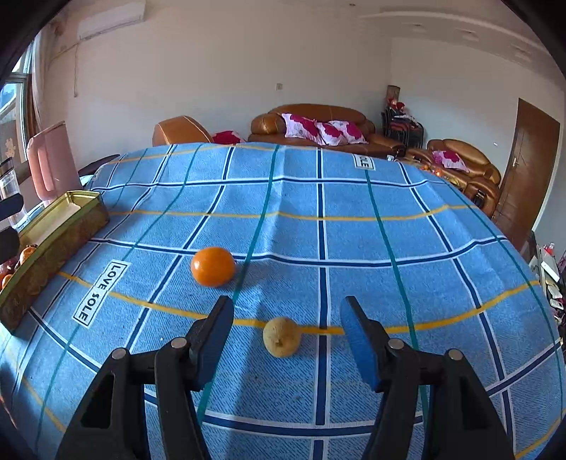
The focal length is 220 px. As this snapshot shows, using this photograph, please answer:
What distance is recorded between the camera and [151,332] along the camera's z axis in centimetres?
14.5

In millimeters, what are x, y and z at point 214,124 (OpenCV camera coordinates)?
(-841, -1424, 2212)

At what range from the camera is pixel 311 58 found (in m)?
2.22

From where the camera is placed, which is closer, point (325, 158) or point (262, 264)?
point (262, 264)

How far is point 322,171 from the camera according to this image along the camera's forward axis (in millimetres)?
331

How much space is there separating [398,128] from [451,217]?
3687 mm

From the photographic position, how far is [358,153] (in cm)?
233.5

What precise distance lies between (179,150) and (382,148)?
9.465ft

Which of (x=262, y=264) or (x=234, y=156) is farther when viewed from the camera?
(x=234, y=156)

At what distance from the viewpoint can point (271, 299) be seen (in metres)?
0.18

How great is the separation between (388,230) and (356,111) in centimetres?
341.6

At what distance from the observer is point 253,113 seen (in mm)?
2364

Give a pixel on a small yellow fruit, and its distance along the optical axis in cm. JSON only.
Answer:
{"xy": [282, 336], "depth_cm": 13.4}

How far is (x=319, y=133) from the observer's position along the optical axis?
2.23 m

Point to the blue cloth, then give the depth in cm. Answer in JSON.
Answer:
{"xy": [353, 230], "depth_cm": 25.7}

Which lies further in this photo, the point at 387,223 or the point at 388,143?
the point at 388,143

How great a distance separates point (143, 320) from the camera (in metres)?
0.15

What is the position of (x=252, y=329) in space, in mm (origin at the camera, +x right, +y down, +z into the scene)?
(-25, 66, 155)

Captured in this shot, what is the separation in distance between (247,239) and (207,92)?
255.6cm
